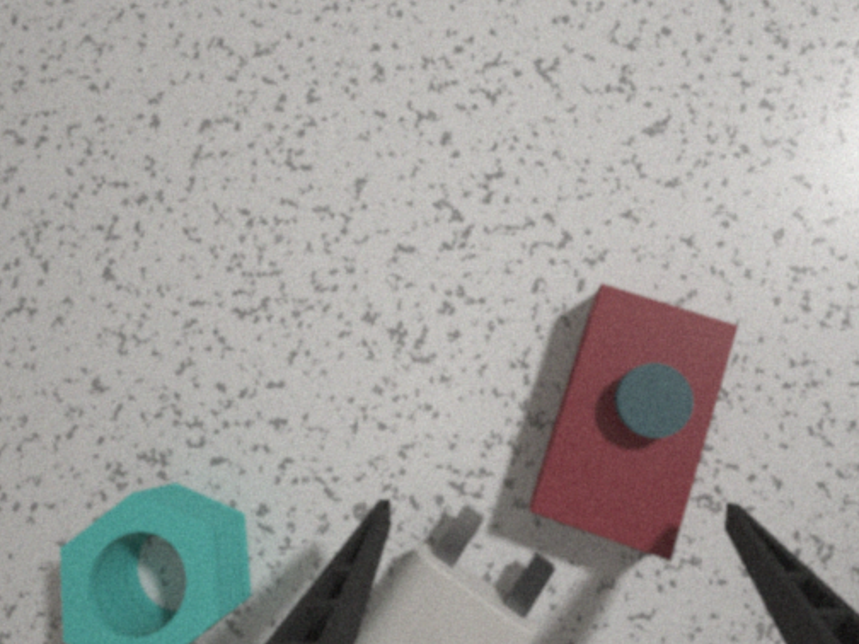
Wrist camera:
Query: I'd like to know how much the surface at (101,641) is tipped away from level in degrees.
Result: 0°
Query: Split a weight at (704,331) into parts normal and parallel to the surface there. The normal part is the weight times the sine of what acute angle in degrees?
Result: 90°
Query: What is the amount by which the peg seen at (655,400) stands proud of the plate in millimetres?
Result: 6 millimetres
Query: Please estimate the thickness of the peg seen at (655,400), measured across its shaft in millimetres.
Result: 18 millimetres
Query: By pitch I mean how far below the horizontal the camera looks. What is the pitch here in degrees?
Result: 79°
